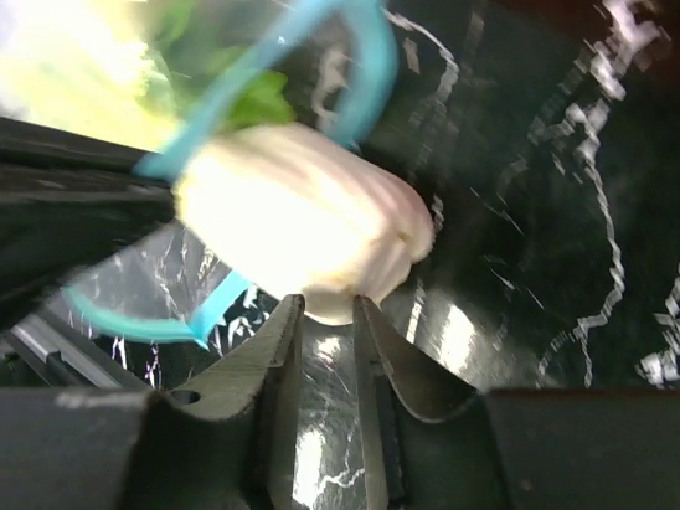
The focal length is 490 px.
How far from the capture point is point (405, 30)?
0.173m

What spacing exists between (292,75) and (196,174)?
0.082m

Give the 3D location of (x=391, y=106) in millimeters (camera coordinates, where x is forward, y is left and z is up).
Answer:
(179, -19, 55)

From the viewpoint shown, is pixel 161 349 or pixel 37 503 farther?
pixel 161 349

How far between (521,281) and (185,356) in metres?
0.192

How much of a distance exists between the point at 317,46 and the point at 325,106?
25mm

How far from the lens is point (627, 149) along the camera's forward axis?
136 mm

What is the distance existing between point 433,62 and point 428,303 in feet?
0.279

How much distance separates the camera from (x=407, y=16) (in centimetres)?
17.2

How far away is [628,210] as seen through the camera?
5.39 inches

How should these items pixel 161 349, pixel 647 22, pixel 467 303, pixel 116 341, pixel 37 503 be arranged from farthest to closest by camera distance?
pixel 116 341
pixel 161 349
pixel 467 303
pixel 647 22
pixel 37 503

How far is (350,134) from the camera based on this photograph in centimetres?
19.1

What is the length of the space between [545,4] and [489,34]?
0.059 ft

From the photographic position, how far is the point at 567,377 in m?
0.151

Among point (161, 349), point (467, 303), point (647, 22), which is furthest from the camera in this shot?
point (161, 349)

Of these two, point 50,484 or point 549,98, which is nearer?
point 50,484

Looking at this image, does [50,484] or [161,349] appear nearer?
[50,484]

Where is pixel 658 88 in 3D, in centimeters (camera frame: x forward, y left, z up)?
(13.0, -8.6, 4.5)

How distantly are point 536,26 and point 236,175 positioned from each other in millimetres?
102

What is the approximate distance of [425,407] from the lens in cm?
6.8

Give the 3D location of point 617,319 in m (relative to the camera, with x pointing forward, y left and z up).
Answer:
(0.141, -0.080, -0.019)

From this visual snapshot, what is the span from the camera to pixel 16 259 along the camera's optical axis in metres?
0.095

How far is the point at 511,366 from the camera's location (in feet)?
0.529
